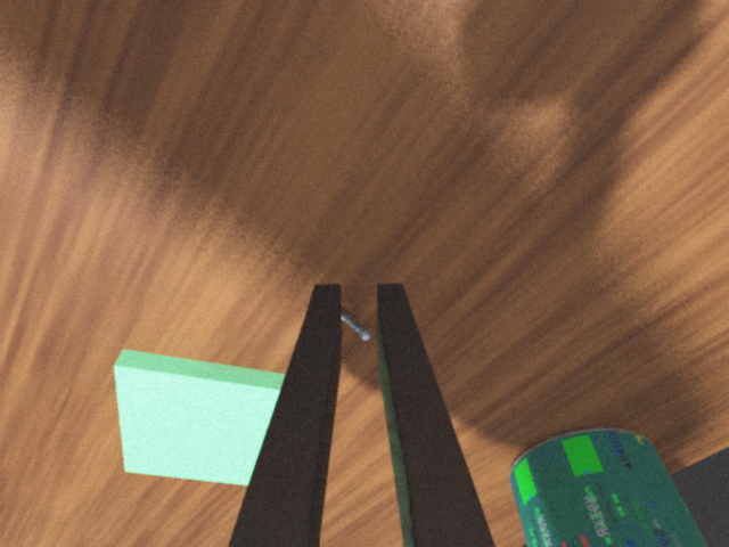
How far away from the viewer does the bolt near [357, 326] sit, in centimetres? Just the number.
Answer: 18.0
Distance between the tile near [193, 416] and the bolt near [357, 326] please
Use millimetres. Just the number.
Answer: 88
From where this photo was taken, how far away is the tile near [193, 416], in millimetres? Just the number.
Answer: 206
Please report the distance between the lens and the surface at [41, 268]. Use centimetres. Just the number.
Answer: 16.5
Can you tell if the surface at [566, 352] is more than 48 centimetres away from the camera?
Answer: nope
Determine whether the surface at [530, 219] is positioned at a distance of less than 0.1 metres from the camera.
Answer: nope
